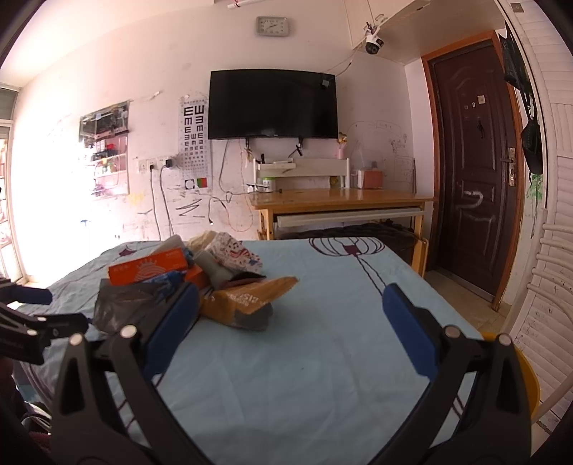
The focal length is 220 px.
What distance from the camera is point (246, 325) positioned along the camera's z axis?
0.567 feet

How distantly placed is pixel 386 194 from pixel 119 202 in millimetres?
2016

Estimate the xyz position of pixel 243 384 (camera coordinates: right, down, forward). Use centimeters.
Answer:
(-3.1, 10.8, 11.9)

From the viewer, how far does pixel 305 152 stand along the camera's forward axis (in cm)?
163.0

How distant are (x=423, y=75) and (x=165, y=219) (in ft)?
8.46

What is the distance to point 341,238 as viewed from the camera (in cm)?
42.4

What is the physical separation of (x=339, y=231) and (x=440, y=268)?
45.89 inches

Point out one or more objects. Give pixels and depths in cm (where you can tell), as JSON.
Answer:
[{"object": "wooden desk", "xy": [340, 199], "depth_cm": 114.3}, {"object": "black TV", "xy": [273, 104], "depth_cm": 142.7}, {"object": "tan bag", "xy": [247, 297], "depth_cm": 17.0}, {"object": "yellow seat", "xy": [526, 372]}, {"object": "orange carton", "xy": [150, 269], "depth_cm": 19.6}, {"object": "dark door", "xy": [473, 179], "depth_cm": 125.6}]

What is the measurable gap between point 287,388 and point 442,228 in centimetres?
207.1

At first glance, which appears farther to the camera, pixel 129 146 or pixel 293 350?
pixel 129 146

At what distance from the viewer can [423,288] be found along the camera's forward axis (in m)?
0.23

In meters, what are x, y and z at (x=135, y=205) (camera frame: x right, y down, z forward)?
(-1.208, -0.156, 1.421)

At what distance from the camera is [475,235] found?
1.29 meters

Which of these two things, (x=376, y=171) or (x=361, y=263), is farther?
(x=376, y=171)

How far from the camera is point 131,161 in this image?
4.427 feet

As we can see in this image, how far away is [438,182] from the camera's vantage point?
1.59m

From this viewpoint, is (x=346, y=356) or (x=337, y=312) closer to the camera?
(x=346, y=356)

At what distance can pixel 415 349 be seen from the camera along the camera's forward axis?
2.58 inches
